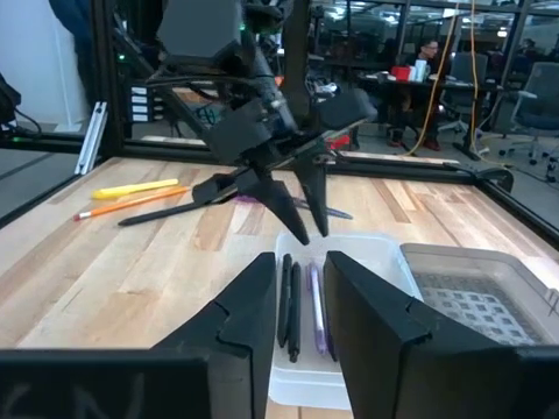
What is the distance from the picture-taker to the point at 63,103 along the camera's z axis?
345.4cm

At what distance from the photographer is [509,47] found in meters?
3.661

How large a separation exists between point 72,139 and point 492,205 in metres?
0.782

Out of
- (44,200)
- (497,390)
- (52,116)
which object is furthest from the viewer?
(52,116)

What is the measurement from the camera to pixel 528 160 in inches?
144.73

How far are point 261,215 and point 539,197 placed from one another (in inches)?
131.61

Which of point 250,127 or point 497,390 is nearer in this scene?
point 497,390

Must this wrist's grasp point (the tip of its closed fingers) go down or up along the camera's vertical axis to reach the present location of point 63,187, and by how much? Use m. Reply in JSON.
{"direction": "up", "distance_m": 0.051}

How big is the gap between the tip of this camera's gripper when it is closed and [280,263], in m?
0.315

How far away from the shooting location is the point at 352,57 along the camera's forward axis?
3652mm

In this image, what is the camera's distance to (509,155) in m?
3.728

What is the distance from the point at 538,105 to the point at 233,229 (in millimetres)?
4002

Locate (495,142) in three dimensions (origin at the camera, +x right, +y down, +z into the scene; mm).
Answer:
(2125, -660, 3743)

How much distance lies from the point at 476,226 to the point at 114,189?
53.5 centimetres

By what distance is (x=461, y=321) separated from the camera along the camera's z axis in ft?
1.135

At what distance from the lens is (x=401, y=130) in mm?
3648

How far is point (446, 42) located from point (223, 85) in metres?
3.807

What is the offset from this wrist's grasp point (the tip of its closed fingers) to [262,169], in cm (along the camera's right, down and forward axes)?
(-2.4, -5.4, 23.0)

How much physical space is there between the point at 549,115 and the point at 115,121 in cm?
405.9

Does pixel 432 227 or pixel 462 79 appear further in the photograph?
pixel 462 79

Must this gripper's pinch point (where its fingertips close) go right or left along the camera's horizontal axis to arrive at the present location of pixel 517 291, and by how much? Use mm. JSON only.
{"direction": "right", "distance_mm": 237}

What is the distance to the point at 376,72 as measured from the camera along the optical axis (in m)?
3.502

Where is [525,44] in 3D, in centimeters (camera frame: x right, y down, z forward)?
(236.4, -158.3, 364.3)

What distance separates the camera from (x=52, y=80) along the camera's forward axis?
3391 mm

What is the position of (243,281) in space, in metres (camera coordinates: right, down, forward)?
(-0.008, 0.016, 0.085)

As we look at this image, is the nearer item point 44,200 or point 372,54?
point 44,200

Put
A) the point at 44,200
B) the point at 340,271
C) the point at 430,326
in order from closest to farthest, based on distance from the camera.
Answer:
1. the point at 430,326
2. the point at 340,271
3. the point at 44,200
